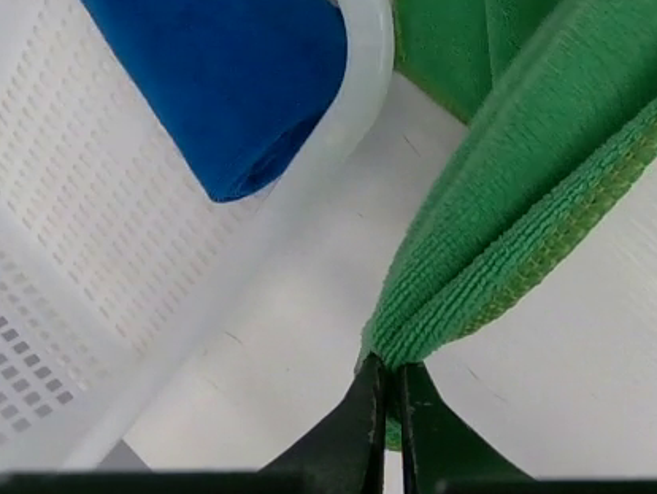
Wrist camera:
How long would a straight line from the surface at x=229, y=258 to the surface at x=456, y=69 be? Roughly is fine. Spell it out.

Twelve centimetres.

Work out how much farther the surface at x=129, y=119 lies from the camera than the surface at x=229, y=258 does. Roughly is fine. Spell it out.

Thirteen centimetres.

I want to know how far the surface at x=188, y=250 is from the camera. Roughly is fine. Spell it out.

Thirty-seven centimetres.

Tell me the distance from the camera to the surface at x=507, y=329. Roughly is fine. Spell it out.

Twenty-nine centimetres.

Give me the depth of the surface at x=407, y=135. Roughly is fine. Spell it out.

Twenty-nine centimetres.

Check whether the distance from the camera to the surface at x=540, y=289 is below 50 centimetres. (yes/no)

Yes.

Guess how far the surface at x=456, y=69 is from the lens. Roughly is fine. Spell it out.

Twenty-six centimetres.

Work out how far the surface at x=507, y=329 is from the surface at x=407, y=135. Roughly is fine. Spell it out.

Ten centimetres.

